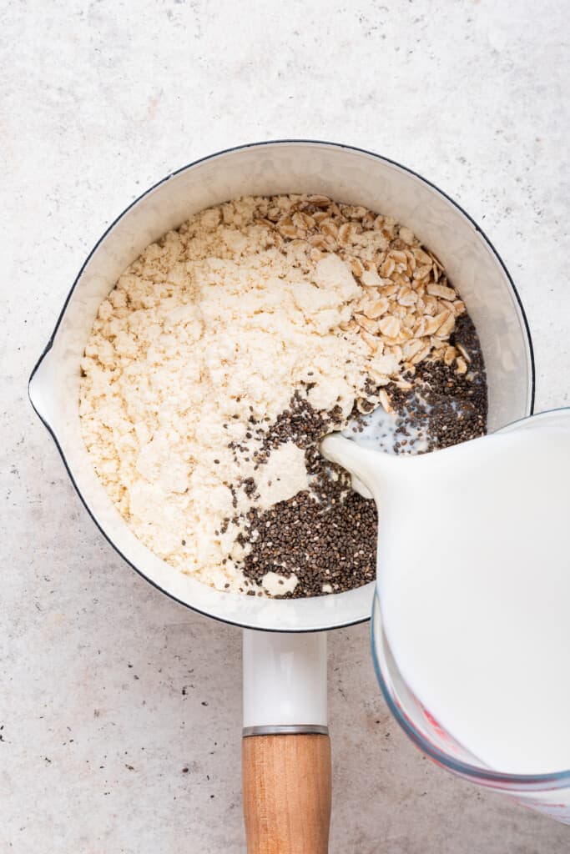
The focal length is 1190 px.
> Can you tell how far the measuring cup spout is from the camera? A rough figure will do.
About 35 cm.
> Please report the distance between the lens and the white saucepan. A rough figure will do.
The camera is 39 cm from the white saucepan.
> i need the depth for pixel 375,414
A rough figure will do.
About 40 cm.
> Quick check: how far is the measuring cup spout at 360,463 from the white saucepan at 280,621? A rough figure will do.
The distance is about 7 cm.
> I'd like the distance from the camera to pixel 311,189. A rough figure will do.
Close to 40 cm.
> What's the distance from my viewpoint to pixel 410,413? A rough figure will do.
Somewhere near 40 cm.
> what is distance of pixel 243,269 to the camera
A rough figure will do.
It's 40 cm away.
> If you stretched a string from pixel 375,414 straight to pixel 311,189, how long would it be? A rough figure will do.
It's about 8 cm.
